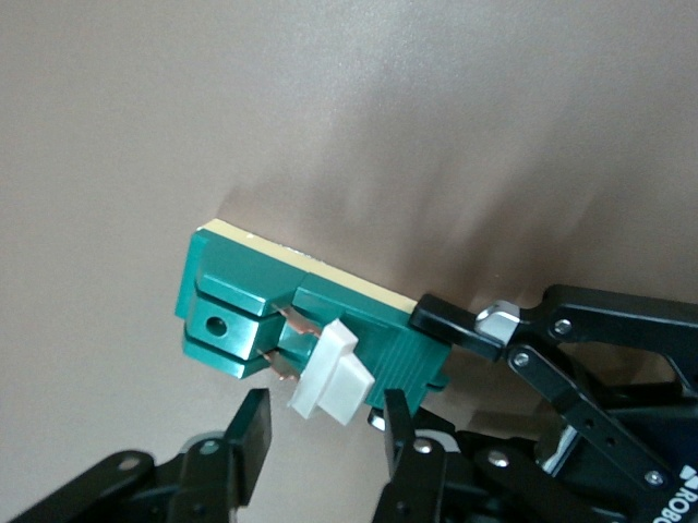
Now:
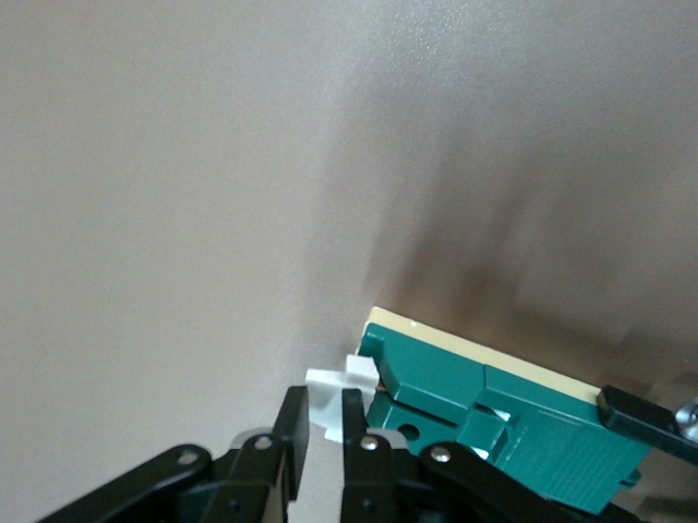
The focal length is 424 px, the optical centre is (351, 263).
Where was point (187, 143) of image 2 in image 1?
[21, 39]
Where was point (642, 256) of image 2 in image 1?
[456, 169]
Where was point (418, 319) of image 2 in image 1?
[256, 233]
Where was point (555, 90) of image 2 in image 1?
out of view
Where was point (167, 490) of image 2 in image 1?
on the gripper
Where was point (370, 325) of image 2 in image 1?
[202, 230]
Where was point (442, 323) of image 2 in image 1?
[279, 237]
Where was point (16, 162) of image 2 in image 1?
out of view
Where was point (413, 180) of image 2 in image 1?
[244, 87]
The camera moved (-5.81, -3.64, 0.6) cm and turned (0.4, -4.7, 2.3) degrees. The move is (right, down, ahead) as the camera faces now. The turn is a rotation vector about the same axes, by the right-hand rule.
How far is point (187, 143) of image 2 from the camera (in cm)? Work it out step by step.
Match in image 1: (21, 39)
Lens distortion: small
Corrected for the turn = (21, 39) rotated by (-0.4, 4.7, -2.3) degrees = (67, 67)
Shift in x = 67 − 187 = -120 px
Pixels from centre = 67 − 351 = -284 px
Depth = (focal length × move right − pixels from centre × move ahead) ÷ shift = (424 × (-5.81) − (-284) × 0.6) ÷ (-120) = (-2463.44 − (-170.4)) ÷ (-120) = -2293.04 ÷ (-120) = 19.1 cm
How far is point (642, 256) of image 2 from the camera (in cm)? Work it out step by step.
Match in image 1: (456, 169)
Lens distortion: small
Corrected for the turn = (456, 169) rotated by (-0.4, 4.7, -2.3) degrees = (490, 165)
Shift in x = 490 − 642 = -152 px
Pixels from centre = 490 − 351 = 139 px
Depth = (focal length × move right − pixels from centre × move ahead) ÷ shift = (424 × (-5.81) − 139 × 0.6) ÷ (-152) = (-2463.44 − 83.4) ÷ (-152) = -2546.84 ÷ (-152) = 16.8 cm
